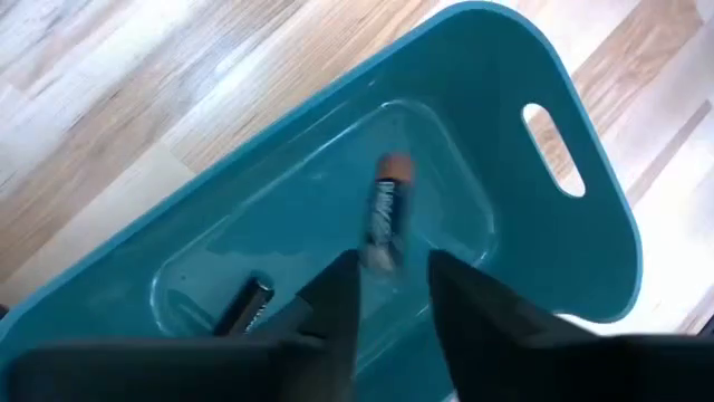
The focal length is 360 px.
The left/right displacement of the teal tray @ column 266, row 216 relative to the tool tip is 6 centimetres to the left.
The distance between the lens and the teal tray @ column 266, row 216 is 19 centimetres.
